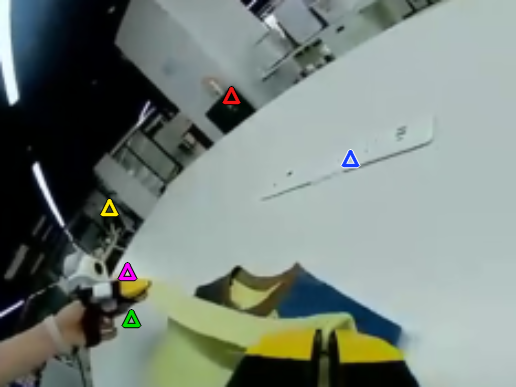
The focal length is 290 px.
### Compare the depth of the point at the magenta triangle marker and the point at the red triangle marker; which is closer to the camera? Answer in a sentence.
The point at the magenta triangle marker is closest.

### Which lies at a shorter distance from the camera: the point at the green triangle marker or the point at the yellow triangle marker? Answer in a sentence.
The point at the green triangle marker is closest.

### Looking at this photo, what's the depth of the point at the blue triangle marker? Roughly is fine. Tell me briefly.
Estimated at 36 centimetres.

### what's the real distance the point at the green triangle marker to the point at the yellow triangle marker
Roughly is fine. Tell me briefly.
approx 556 centimetres

